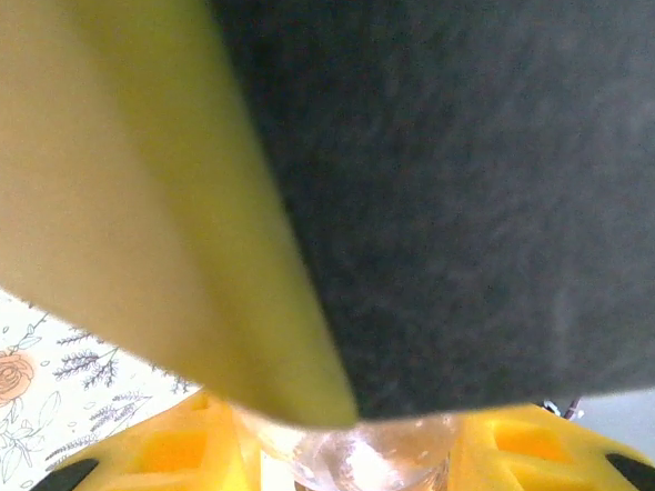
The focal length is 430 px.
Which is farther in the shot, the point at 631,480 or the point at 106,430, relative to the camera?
the point at 106,430

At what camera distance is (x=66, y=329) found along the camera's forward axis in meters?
0.279

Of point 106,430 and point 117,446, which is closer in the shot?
point 117,446

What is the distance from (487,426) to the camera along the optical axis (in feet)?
0.229

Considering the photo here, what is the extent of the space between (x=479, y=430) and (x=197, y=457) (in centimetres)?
4.6

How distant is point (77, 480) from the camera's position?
0.060 m

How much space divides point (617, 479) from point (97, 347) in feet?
0.983

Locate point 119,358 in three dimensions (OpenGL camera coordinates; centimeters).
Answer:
(-13.8, -7.5, -28.9)

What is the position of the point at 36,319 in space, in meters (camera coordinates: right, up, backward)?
(-0.181, -0.046, -0.272)

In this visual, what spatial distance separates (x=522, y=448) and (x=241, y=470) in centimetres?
4.3

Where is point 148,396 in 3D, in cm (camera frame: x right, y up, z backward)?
(-12.0, -10.1, -29.1)

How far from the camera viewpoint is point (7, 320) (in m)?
0.265

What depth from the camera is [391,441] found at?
0.074 meters

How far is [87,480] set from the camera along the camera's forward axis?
6.1 cm

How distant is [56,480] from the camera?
6.2 centimetres

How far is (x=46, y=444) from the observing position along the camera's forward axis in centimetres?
25.5

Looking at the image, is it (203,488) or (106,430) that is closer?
(203,488)

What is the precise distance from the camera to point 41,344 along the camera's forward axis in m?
0.270

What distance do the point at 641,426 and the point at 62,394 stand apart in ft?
2.347

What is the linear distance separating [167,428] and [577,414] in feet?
1.968
